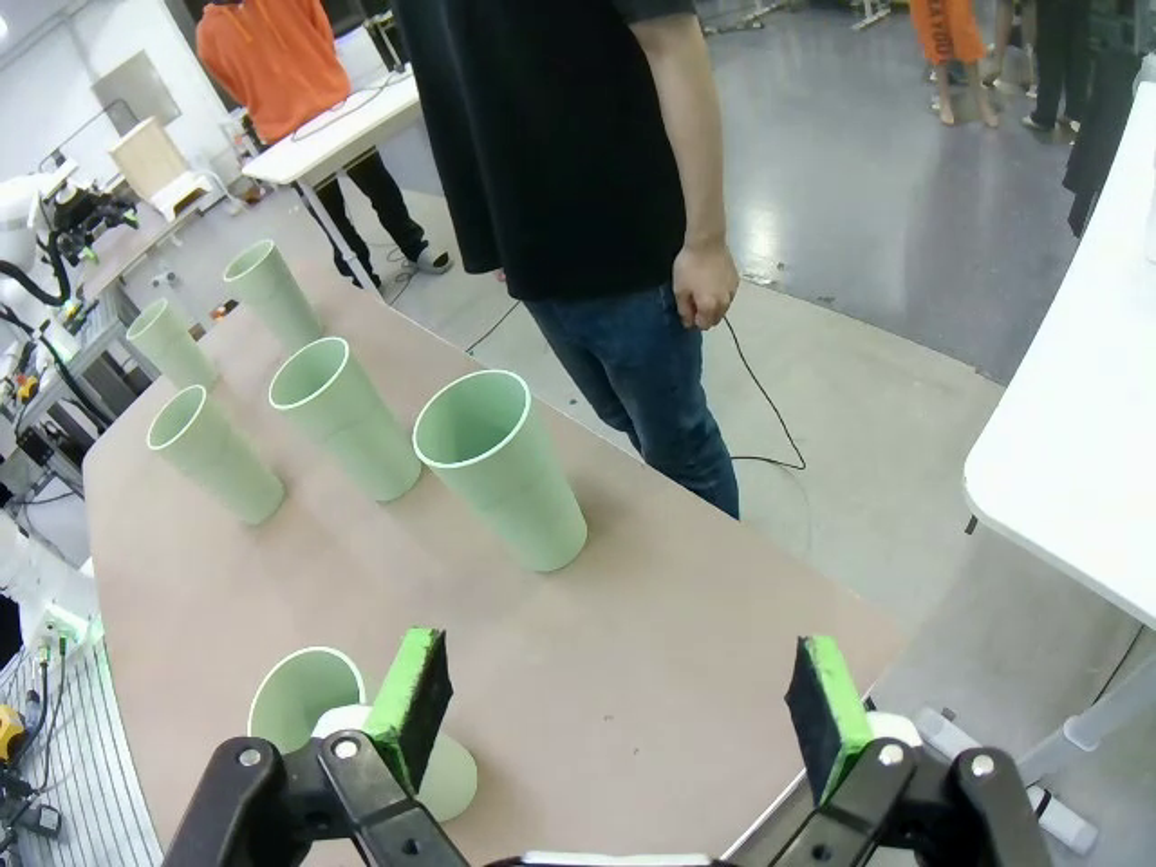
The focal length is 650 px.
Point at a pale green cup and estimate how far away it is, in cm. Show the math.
Location: (472, 419)
Edge pixels: (474, 506), (547, 436)
Size in the image = √((547 − 474)² + (506 − 436)²) = 101 px
Real size ≈ 7.1 cm
Depth = focal length × real size ÷ size in the image = 650 × 7.1 ÷ 101 = 45.7 cm
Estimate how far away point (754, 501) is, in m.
1.617
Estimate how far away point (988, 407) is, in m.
1.551
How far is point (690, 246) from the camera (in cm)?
72.1
